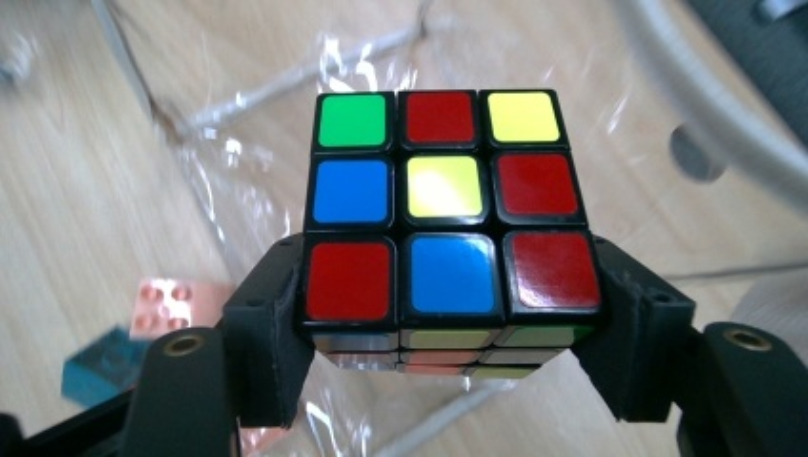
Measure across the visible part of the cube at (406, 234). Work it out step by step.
Real size ≈ 5.5 cm
Edge pixels: (305, 234), (589, 234)
Size in pixels = 589 − 305 = 284 px
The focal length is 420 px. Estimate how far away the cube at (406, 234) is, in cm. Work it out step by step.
Distance from the camera = focal length × real size ÷ size in pixels = 420 × 5.5 ÷ 284 = 8.1 cm
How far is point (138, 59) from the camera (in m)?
0.279
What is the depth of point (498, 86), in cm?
30.9
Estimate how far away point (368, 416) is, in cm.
24.4
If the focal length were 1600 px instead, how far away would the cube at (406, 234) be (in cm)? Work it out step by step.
Distance from the camera = focal length × real size ÷ size in pixels = 1600 × 5.5 ÷ 284 = 31.0 cm
